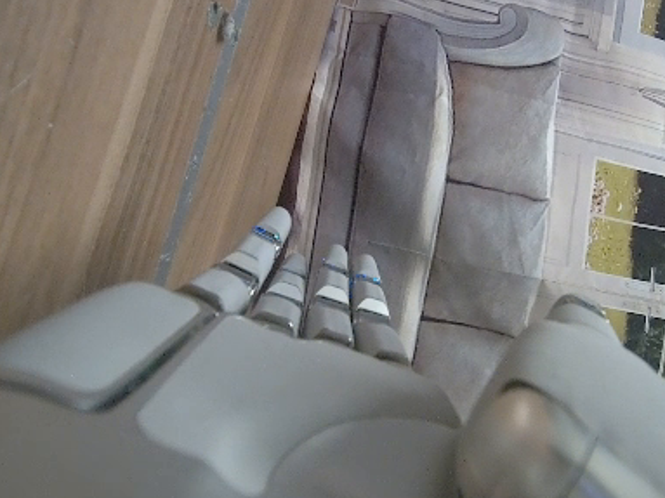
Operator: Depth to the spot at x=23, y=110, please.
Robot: 15.7 cm
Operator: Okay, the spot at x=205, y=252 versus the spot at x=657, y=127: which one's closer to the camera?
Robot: the spot at x=205, y=252
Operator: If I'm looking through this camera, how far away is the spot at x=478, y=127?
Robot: 49.9 cm
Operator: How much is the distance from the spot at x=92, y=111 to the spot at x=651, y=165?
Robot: 63.1 cm
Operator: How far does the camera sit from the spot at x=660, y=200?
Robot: 47.2 cm
